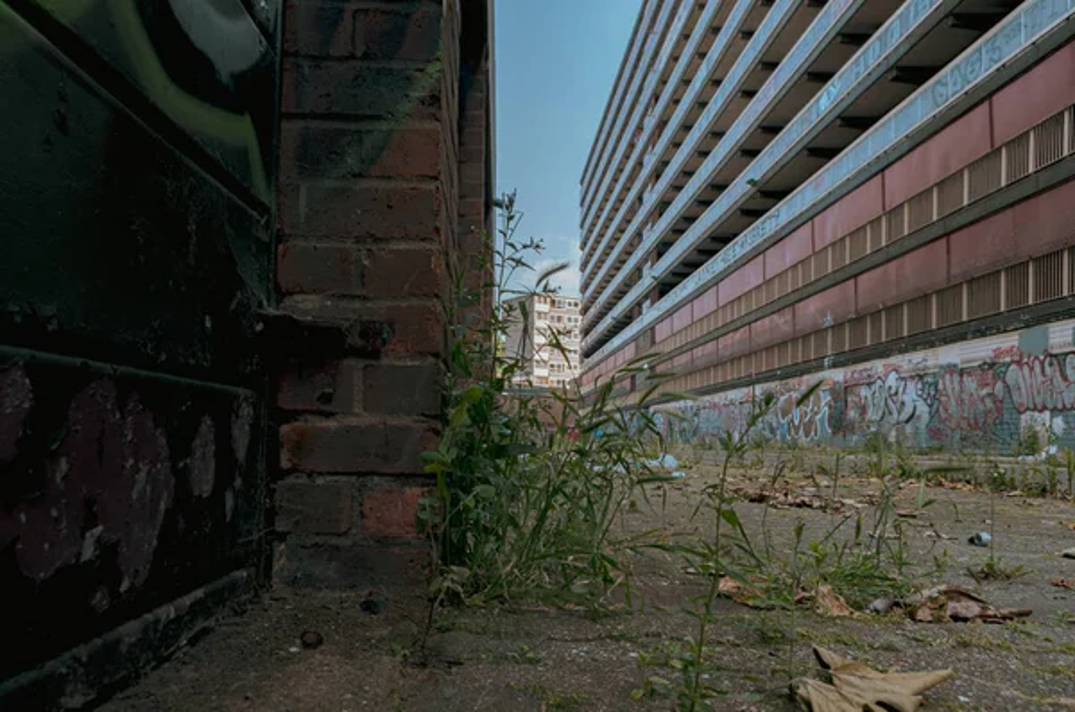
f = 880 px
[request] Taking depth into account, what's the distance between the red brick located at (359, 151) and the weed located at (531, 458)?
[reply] 0.50 m
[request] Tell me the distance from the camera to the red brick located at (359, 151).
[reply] 1.16 m
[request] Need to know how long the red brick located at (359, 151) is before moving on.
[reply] 0.21 m
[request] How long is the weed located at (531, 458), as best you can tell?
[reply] 0.56 m
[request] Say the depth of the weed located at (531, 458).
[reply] 1.30 m
